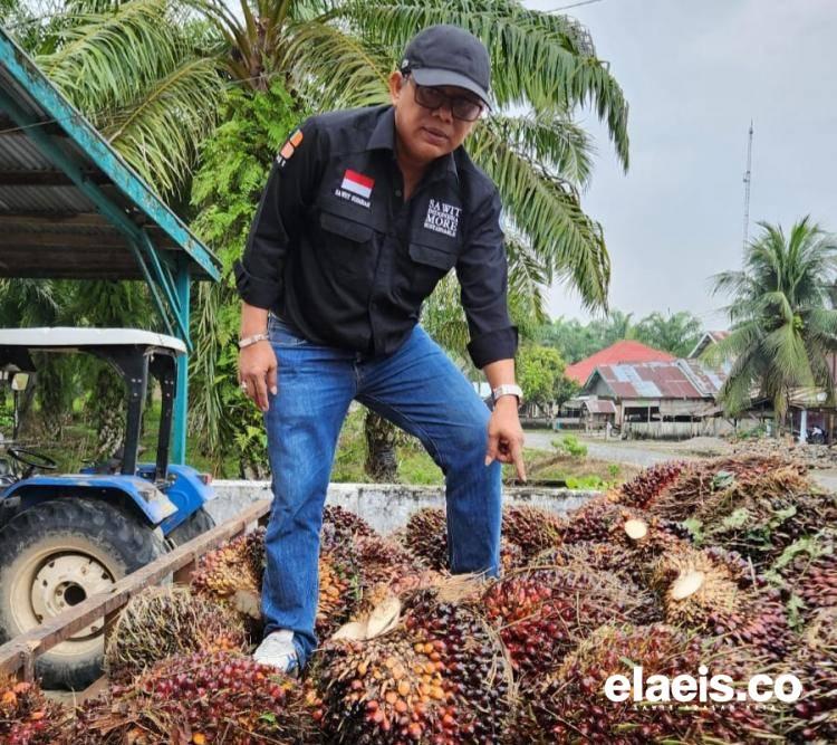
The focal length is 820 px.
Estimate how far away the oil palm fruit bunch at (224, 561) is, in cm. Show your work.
Opposite edges: (194, 571), (263, 571)
Actual size ≈ 21.2 cm
Size in pixels = 263 - 194 = 69 px
Distance from the camera = focal length * actual size / size in pixels = 820 * 21.2 / 69 = 251.9 cm
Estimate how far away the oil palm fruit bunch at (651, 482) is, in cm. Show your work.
Opposite edges: (631, 507), (677, 461)
Actual size ≈ 28.0 cm
Size in pixels = sqrt((677 - 631)^2 + (507 - 461)^2) = 65 px
Distance from the camera = focal length * actual size / size in pixels = 820 * 28.0 / 65 = 353.2 cm
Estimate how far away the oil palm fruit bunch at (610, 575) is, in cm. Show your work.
Opposite edges: (546, 550), (662, 618)
Actual size ≈ 39.4 cm
Size in pixels = sqrt((662 - 546)^2 + (618 - 550)^2) = 134 px
Distance from the camera = focal length * actual size / size in pixels = 820 * 39.4 / 134 = 241.1 cm
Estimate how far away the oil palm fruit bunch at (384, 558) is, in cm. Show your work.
Opposite edges: (359, 568), (421, 568)
Actual size ≈ 19.8 cm
Size in pixels = 421 - 359 = 62 px
Distance from the camera = focal length * actual size / size in pixels = 820 * 19.8 / 62 = 261.9 cm
